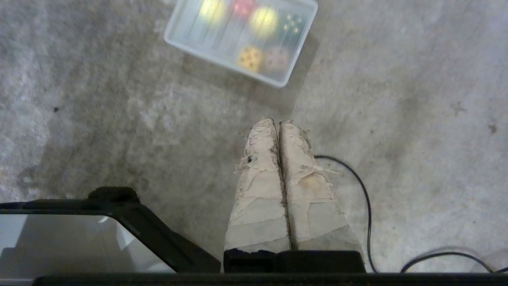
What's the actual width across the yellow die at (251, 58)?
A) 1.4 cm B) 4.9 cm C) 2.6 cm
B

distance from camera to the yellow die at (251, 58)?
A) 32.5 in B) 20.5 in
B

